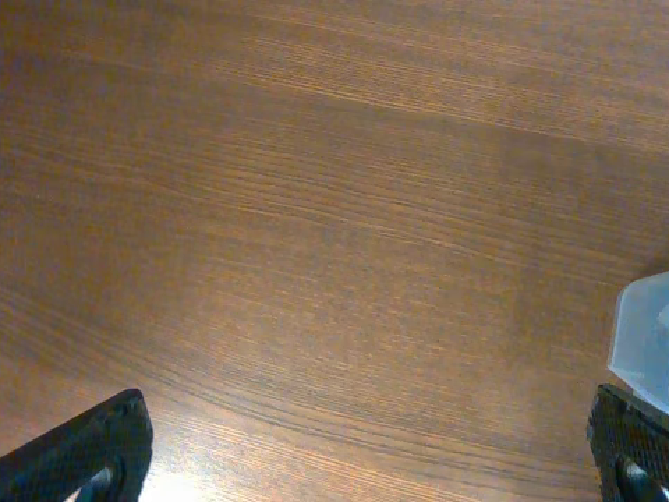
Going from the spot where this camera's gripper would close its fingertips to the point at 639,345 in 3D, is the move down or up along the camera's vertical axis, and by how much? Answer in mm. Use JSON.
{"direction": "down", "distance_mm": 28}

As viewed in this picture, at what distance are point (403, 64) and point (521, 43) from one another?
0.10 metres

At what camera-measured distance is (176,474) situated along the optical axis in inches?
14.92

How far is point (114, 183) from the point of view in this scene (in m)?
0.42

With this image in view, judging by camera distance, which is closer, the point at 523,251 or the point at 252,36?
the point at 523,251

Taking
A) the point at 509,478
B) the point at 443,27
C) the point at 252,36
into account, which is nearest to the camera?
the point at 509,478

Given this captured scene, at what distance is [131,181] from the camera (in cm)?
41.5

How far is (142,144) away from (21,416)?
260mm

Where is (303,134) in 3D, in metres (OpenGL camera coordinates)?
(-0.025, 0.098, -0.383)

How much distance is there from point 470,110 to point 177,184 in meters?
0.26

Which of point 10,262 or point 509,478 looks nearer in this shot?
point 509,478

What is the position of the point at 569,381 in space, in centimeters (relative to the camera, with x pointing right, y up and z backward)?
(17.3, -9.6, -31.9)

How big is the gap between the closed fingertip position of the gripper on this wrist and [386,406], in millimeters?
268

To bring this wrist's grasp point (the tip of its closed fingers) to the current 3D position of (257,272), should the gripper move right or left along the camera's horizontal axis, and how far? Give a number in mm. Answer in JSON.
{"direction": "left", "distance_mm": 70}

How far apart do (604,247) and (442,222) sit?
4.80 inches

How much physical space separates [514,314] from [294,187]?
0.20 metres

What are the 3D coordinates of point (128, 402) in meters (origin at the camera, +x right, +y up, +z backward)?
(-0.040, -0.030, -0.092)

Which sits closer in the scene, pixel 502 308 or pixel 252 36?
pixel 502 308

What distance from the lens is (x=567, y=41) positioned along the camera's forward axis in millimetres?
341

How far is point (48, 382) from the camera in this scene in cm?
41.3

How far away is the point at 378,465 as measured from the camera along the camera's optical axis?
344 mm

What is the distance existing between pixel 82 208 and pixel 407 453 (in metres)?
0.35

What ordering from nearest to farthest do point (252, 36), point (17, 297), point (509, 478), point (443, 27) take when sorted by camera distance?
point (509, 478)
point (443, 27)
point (252, 36)
point (17, 297)

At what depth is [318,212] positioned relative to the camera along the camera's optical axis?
0.37m

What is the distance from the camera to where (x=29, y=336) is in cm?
42.2

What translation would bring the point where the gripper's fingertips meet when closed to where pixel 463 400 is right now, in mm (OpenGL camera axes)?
(91, -79, -239)

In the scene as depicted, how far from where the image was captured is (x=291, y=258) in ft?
1.23
